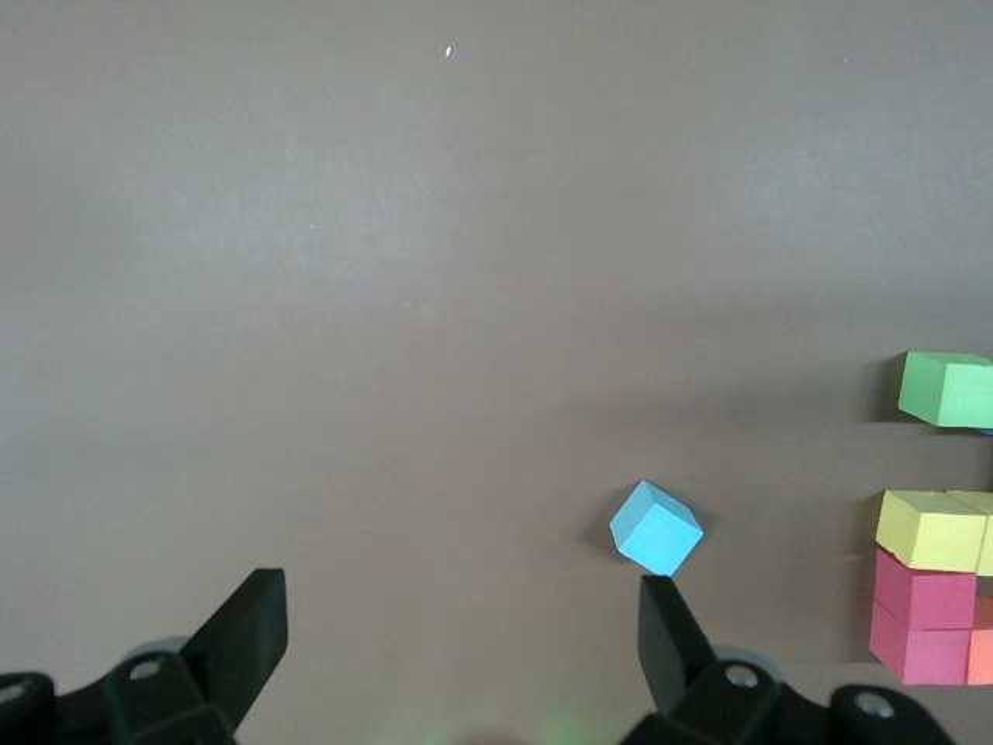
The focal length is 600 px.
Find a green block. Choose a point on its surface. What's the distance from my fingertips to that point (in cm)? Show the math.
Where the fingertips would meet: at (463, 606), depth: about 16.4 cm
Green block: at (950, 388), depth: about 53.4 cm
Forward = object depth - fingertip depth = 53.4 - 16.4 = 37.0 cm
Right of the fingertips: about 41.3 cm
Down from the fingertips: about -5.4 cm
Distance = sqrt(forward^2 + right^2 + down^2) = sqrt(37.0^2 + 41.3^2 + (-5.4)^2) = 55.7 cm
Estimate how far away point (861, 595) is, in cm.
64.8
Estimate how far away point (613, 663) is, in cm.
67.3
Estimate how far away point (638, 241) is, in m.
0.579
